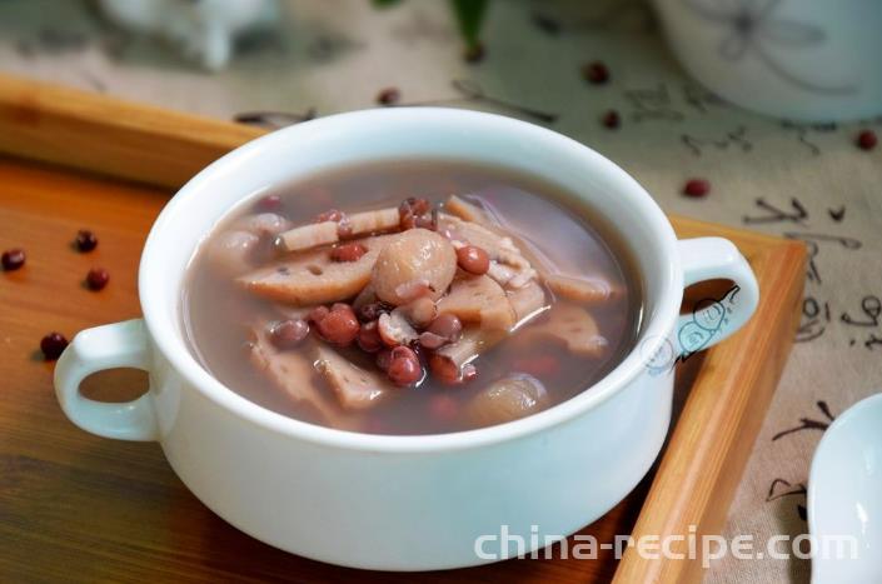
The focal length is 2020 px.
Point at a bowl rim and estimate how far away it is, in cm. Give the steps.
Location: (427, 440)
Endpoints: (141, 302), (682, 286)
Span in the image = sqrt((682 - 141)^2 + (302 - 286)^2) = 541 px
Real span: about 12.5 cm
Depth = focal length * real span / span in the image = 2020 * 12.5 / 541 = 46.7 cm
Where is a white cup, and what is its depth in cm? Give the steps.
Location: (405, 473)
Endpoints: (60, 403), (751, 313)
Span in the image = sqrt((751 - 60)^2 + (403 - 313)^2) = 697 px
Real span: about 16.2 cm
Depth = focal length * real span / span in the image = 2020 * 16.2 / 697 = 46.9 cm
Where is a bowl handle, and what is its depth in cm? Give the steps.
Location: (721, 308)
Endpoints: (708, 347), (722, 238)
Span in the image = sqrt((722 - 708)^2 + (347 - 238)^2) = 110 px
Real span: about 2.8 cm
Depth = focal length * real span / span in the image = 2020 * 2.8 / 110 = 51.4 cm
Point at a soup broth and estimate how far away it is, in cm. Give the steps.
Location: (407, 334)
Endpoints: (182, 300), (639, 297)
Span in the image = sqrt((639 - 182)^2 + (300 - 297)^2) = 457 px
Real span: about 11.4 cm
Depth = focal length * real span / span in the image = 2020 * 11.4 / 457 = 50.4 cm
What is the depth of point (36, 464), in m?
0.51
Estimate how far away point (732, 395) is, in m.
0.53
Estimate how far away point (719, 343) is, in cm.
53.9
